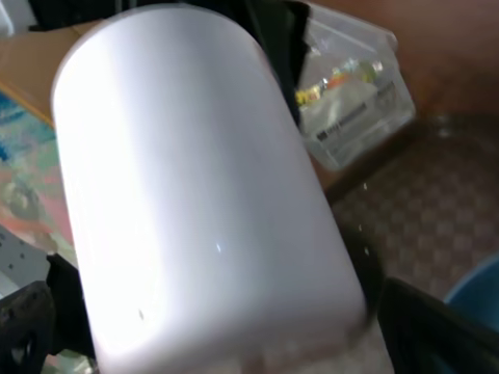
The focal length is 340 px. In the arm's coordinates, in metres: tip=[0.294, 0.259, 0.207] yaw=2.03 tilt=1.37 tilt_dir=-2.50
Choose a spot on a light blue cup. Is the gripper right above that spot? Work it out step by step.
Light blue cup: pixel (496, 296)
Spot straight below the gripper: (207, 309)
Offset right in the image ≈ 0.067 m
Offset up in the image ≈ 0.061 m
Image right, in the arm's axes = (cos(yaw), sin(yaw)) = (cos(2.03), sin(2.03)) = (-0.443, 0.896)
Image up, in the arm's axes = (-sin(yaw), cos(yaw)) = (-0.896, -0.443)
Move = offset right * image right + offset up * image up = 0.067 * (-0.443, 0.896) + 0.061 * (-0.896, -0.443) = (-0.084, 0.033) m
New position = tip + move = (0.294, 0.259) + (-0.084, 0.033) = (0.210, 0.292) m
Length of the move = sqrt((-0.084)^2 + 0.033^2) = 0.090 m
Lined up (within 0.02 m)? 0.090 >= 0.02, so no
